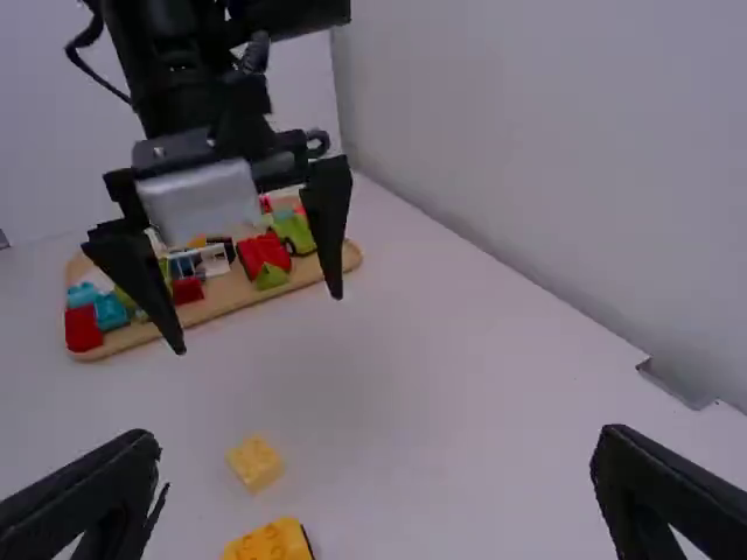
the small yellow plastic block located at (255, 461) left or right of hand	left
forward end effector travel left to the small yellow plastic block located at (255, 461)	201 millimeters
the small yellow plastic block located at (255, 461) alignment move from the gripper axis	left 99 millimeters / down 219 millimeters
